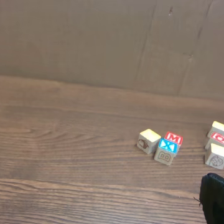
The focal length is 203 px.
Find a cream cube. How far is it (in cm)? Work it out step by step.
Pixel: (149, 141)
Edge pixels: (142, 149), (152, 131)
Span in the image = sqrt((152 - 142)^2 + (149 - 131)^2) = 21 px
Real span ≈ 3.9 cm
Depth = focal length * real span / span in the image = 203 * 3.9 / 21 = 37.7 cm
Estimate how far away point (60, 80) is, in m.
0.61
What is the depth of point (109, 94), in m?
0.57
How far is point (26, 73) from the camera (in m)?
0.60
